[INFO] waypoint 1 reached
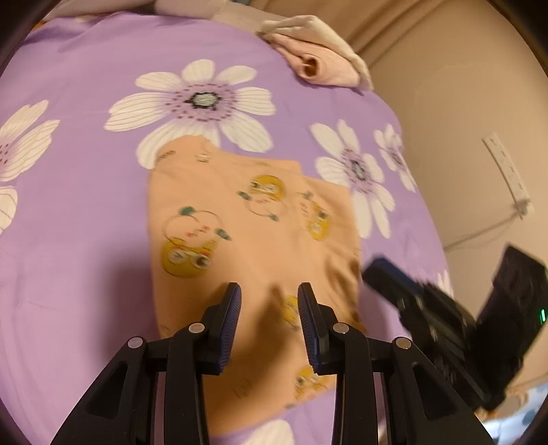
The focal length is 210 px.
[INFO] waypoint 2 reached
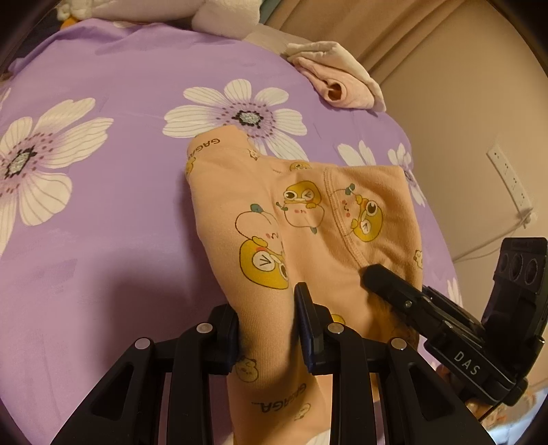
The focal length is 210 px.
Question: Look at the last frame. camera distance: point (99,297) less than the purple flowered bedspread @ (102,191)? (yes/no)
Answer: Yes

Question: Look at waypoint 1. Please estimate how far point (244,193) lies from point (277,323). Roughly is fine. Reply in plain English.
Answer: Best guess: 0.11 meters.

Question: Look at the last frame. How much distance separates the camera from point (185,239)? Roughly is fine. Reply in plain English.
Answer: About 0.17 meters from the camera.

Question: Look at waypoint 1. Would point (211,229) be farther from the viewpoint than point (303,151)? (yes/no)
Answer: No

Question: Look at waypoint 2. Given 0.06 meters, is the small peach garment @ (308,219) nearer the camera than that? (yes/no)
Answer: No

